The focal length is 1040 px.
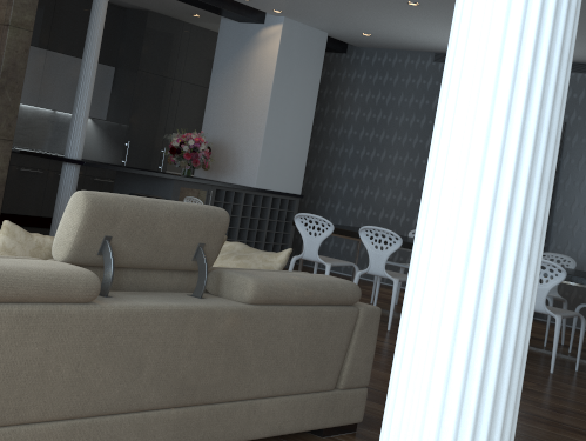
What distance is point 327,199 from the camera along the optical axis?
13896 millimetres

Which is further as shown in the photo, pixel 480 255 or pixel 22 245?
pixel 22 245

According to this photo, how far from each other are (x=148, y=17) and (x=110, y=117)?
142 cm

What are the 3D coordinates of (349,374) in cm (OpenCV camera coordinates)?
(25, 69, 474)

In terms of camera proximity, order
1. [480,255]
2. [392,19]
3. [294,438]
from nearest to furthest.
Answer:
[480,255] < [294,438] < [392,19]

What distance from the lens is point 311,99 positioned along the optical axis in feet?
42.4

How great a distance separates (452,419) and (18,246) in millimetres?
2529

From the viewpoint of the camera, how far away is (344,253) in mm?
13680

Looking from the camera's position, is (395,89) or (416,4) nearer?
(416,4)

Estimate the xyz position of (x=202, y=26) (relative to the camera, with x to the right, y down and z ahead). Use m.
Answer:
(-1.26, -2.70, 14.34)

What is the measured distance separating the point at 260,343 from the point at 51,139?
1004 cm

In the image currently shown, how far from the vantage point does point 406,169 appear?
13.2 metres

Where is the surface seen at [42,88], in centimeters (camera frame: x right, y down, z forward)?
(-313, -164, 1291)

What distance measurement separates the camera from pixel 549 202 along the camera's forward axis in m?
1.41

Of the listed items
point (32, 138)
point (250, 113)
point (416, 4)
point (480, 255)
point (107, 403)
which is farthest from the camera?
point (32, 138)

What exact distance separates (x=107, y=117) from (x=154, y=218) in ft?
33.9

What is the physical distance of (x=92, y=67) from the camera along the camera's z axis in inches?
414

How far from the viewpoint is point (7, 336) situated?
3154 mm

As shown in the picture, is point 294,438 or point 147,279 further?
point 294,438

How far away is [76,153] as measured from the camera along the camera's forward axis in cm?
1056

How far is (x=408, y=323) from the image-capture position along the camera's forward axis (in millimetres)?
1428

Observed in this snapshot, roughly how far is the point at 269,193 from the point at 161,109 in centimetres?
238

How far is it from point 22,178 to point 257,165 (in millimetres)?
2808
